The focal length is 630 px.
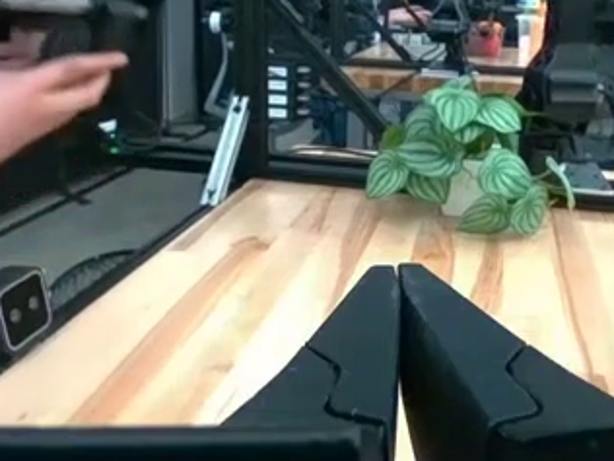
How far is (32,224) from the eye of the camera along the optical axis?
2933 mm

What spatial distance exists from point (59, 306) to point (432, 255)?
0.33 meters

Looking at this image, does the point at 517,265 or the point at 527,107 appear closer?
the point at 517,265

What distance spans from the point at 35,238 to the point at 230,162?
89.68 inches

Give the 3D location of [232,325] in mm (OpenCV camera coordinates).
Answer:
(-55, 71, 486)

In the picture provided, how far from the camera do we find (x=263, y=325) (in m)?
0.48

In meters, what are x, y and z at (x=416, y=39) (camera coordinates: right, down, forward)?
(0.360, -0.622, 2.013)

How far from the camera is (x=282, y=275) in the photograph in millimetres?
569

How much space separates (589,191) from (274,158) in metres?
0.40

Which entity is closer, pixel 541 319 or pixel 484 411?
pixel 484 411

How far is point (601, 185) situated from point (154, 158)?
58.4cm

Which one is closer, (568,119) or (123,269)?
(123,269)

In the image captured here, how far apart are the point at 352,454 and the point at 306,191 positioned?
0.77 meters

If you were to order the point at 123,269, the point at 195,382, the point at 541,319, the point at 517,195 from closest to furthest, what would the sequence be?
the point at 195,382, the point at 541,319, the point at 123,269, the point at 517,195

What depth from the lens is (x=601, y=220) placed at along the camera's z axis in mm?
706

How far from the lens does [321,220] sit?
0.70m

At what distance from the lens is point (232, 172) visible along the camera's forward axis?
81.8 cm

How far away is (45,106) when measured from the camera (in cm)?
41.2

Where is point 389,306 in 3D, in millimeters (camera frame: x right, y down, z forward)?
(11, 10, 87)

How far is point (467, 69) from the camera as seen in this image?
1.77 m

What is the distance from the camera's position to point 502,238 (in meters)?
0.65

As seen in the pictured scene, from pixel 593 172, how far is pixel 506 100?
0.20m

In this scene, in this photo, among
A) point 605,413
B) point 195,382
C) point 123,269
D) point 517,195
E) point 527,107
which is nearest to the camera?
point 605,413
